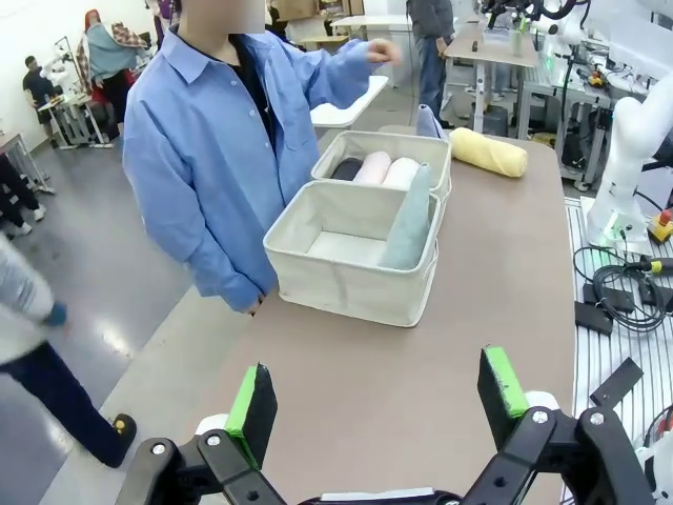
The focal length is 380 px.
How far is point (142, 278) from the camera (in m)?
2.19
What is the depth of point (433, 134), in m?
0.94
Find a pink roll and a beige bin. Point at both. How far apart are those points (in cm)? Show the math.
Pink roll: at (376, 163), depth ≈ 88.1 cm
Beige bin: at (326, 242), depth ≈ 83.8 cm
Gap across the image ≈ 22.3 cm
Depth gap = 88.1 - 83.8 = 4.3 cm
Total distance = √(gap across the image² + depth gap²) = √(22.3² + 4.3²) = 22.7 cm
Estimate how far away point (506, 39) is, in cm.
223.5
